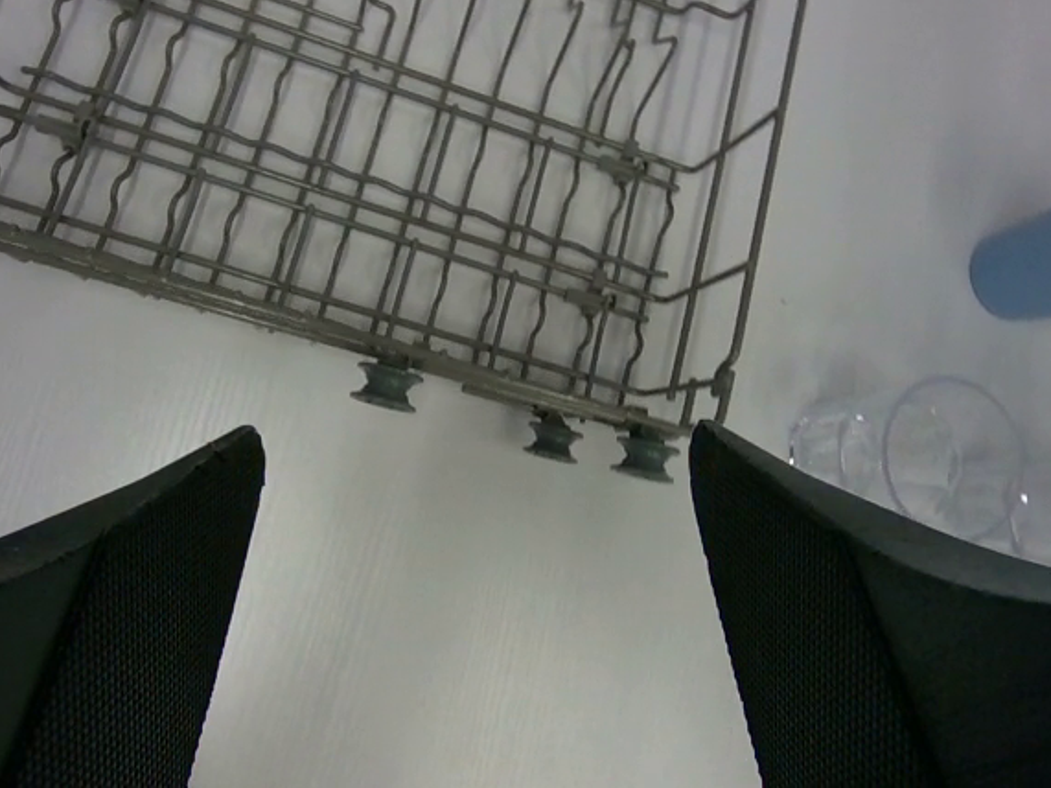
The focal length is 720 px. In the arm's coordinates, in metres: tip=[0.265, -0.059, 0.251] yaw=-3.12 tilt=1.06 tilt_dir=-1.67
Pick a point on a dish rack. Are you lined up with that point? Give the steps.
Dish rack: at (461, 142)
Going straight down, the gripper lands at: (377, 458)
Offset right in the picture ≈ 0.044 m
Offset up in the picture ≈ 0.180 m
Picture right, in the arm's axes = (cos(yaw), sin(yaw)) = (cos(-3.12), sin(-3.12)) = (-1.000, -0.022)
Picture up, in the arm's axes = (-sin(yaw), cos(yaw)) = (0.022, -1.000)
Move = offset right · picture right + offset up · picture up = 0.044 · (-1.000, -0.022) + 0.180 · (0.022, -1.000) = (-0.040, -0.181) m
New position = tip + move = (0.265, -0.059) + (-0.040, -0.181) = (0.225, -0.240) m
Length of the move = √((-0.040)² + (-0.181)²) = 0.185 m
Lined up (within 0.02 m)? 0.185 ≥ 0.02, so no
